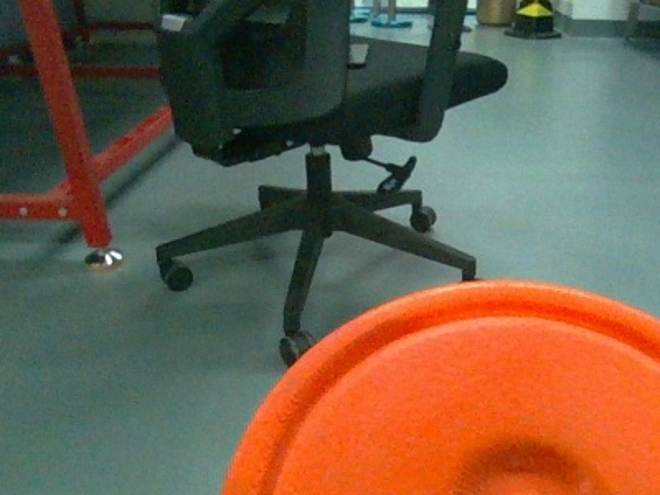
Looking through the camera, the surface at 335,377 is about 7 centimetres away.
From the camera, the surface at 373,273 is more distant than the surface at 403,340 by 134 centimetres.
Taking depth into account, the surface at 286,104 and the surface at 373,273 are 50 centimetres apart.
Of the two, the surface at 462,4 and the surface at 398,256, the farther is the surface at 398,256.
Measured from the camera, the farther of the surface at 570,434 and the surface at 286,104 is the surface at 286,104.
